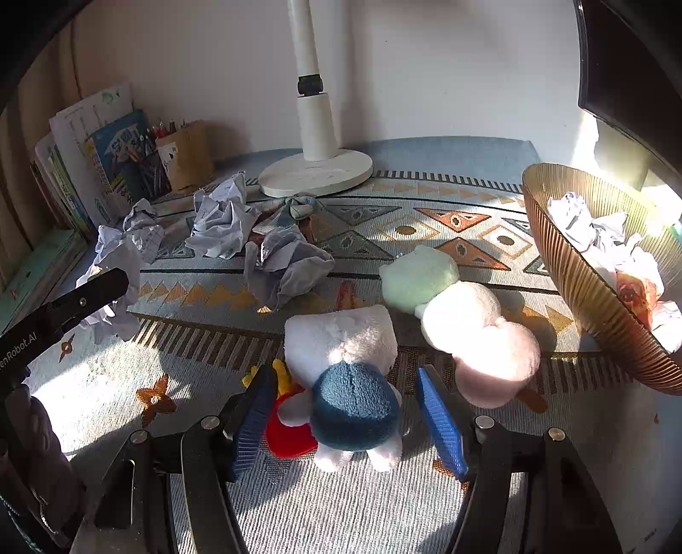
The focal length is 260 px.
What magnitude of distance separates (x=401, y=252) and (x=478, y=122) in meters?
0.302

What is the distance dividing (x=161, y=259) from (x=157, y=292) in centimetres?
6.2

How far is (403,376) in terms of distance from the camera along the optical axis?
0.140m

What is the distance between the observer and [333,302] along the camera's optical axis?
18.1cm

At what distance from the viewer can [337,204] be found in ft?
0.897

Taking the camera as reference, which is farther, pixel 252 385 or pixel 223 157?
pixel 223 157

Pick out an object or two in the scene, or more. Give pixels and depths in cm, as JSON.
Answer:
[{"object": "green-and-pink plush toy", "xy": [460, 315], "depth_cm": 13.2}, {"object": "blue cap", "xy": [350, 375], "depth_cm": 10.1}]

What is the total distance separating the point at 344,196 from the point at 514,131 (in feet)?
1.019

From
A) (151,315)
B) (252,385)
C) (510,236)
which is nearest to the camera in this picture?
(252,385)

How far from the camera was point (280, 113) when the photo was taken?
34.9cm

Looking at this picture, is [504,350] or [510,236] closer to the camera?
[504,350]

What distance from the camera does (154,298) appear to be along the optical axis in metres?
0.204

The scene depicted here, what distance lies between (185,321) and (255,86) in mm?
400

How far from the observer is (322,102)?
0.893ft

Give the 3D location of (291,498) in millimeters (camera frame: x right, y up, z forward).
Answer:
(-25, -96, 100)

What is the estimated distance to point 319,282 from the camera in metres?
0.195

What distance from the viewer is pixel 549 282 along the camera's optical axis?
173 millimetres

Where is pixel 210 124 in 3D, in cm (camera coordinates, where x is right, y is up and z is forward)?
(-25.3, 33.9, 36.7)
